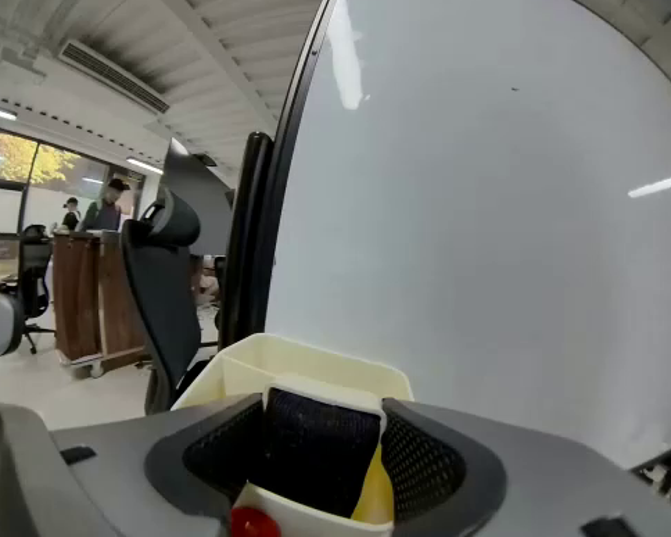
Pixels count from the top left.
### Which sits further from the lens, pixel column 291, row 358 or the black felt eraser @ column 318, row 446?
Pixel column 291, row 358

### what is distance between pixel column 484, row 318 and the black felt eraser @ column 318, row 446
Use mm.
139 mm

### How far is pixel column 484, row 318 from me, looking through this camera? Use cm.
13.5 cm

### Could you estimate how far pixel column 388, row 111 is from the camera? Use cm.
14.9 cm

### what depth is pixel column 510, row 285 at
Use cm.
13.2 cm

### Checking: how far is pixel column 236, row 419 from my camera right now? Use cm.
6.8 cm

